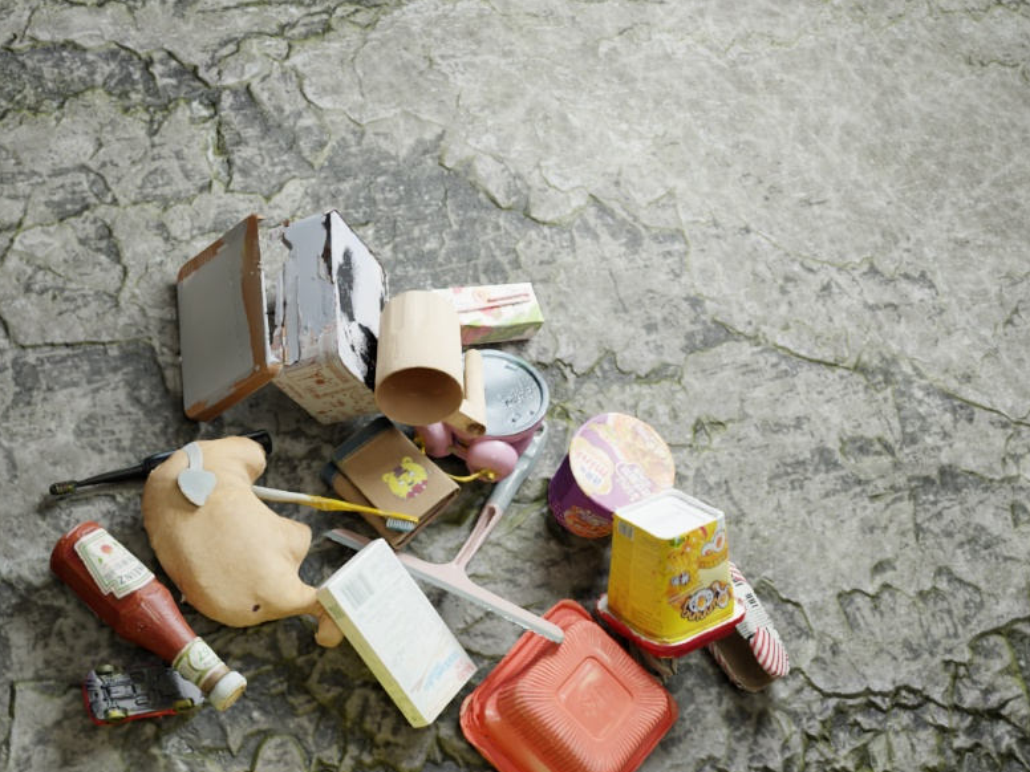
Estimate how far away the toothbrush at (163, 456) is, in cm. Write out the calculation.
Edge pixels: (51, 485), (271, 441)
Physical size across the line of sight: about 21.2 cm
Size in the image = sqrt((271 - 51)^2 + (485 - 441)^2) = 224 px
Focal length: about 1220 px
Distance = focal length * physical size / size in the image = 1220 * 21.2 / 224 = 115.5 cm
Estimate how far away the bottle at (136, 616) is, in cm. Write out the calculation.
Edge pixels: (65, 534), (234, 703)
Physical size across the line of sight: about 20.7 cm
Size in the image = sqrt((234 - 65)^2 + (703 - 534)^2) = 239 px
Distance = focal length * physical size / size in the image = 1220 * 20.7 / 239 = 105.7 cm
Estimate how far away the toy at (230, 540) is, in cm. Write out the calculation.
Edge pixels: (207, 440), (330, 646)
Physical size across the line of sight: about 21.8 cm
Size in the image = sqrt((330 - 207)^2 + (646 - 440)^2) = 240 px
Distance = focal length * physical size / size in the image = 1220 * 21.8 / 240 = 110.8 cm
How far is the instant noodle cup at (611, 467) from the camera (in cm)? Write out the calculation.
Edge pixels: (551, 514), (658, 432)
Physical size across the line of sight: about 13.6 cm
Size in the image = sqrt((658 - 551)^2 + (514 - 432)^2) = 135 px
Distance = focal length * physical size / size in the image = 1220 * 13.6 / 135 = 122.9 cm
